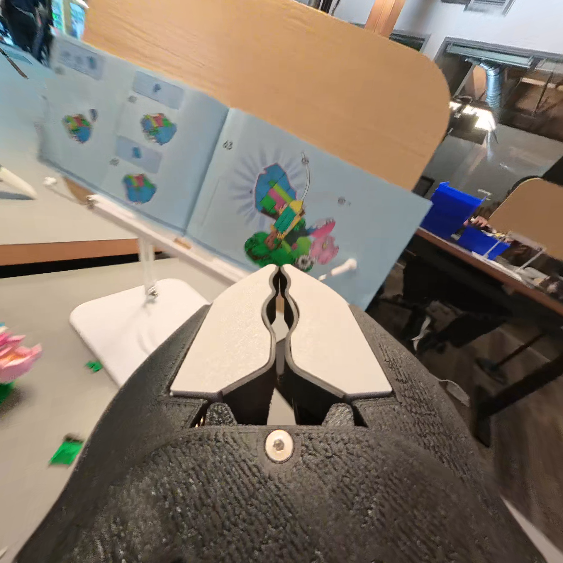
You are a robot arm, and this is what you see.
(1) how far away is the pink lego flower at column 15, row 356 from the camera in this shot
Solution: 21.2 cm.
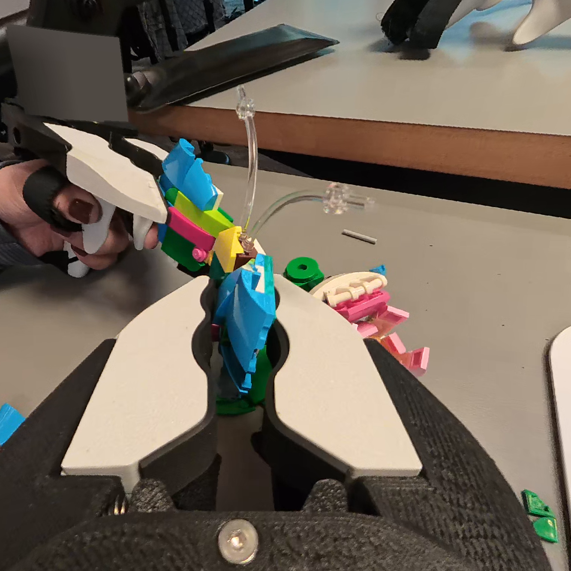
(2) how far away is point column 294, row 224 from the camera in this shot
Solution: 26.6 cm.
